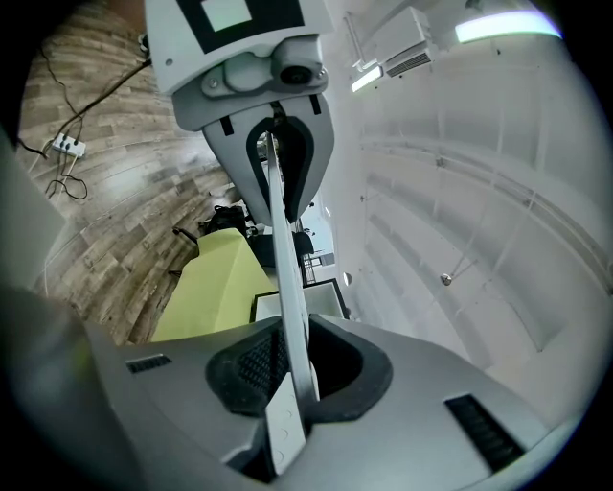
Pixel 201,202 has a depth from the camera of 1.477 meters.
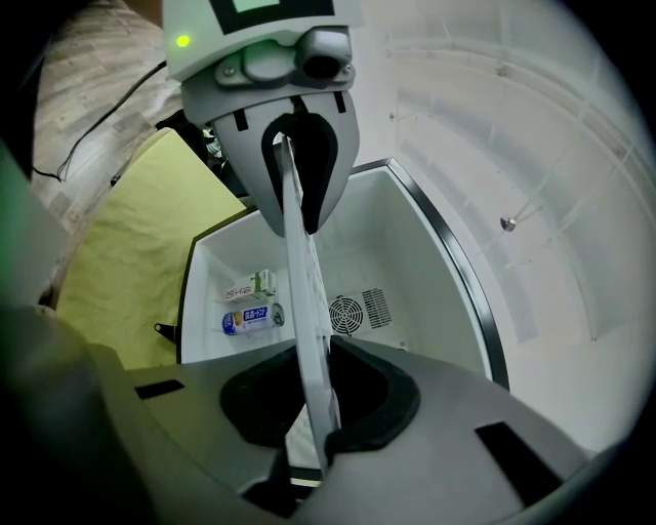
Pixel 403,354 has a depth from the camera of 0.069 meters.
